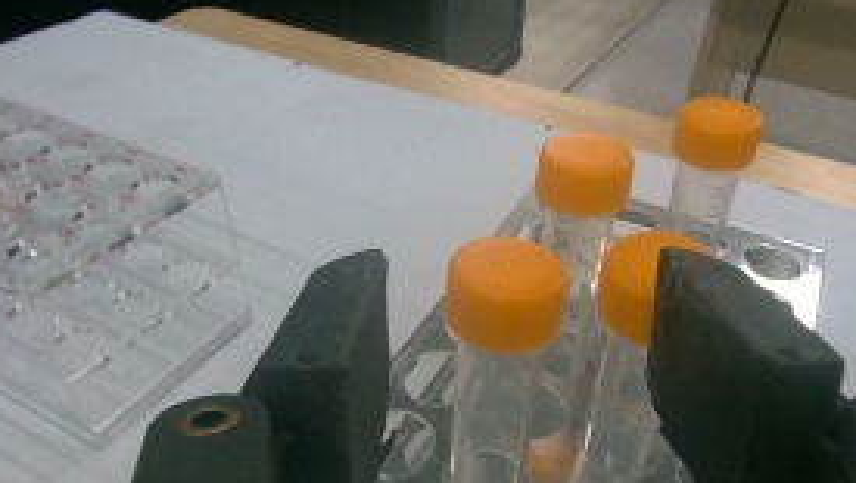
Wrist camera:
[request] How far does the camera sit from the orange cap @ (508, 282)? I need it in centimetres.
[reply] about 11.4 centimetres
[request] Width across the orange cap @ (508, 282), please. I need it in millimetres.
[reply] about 20 millimetres
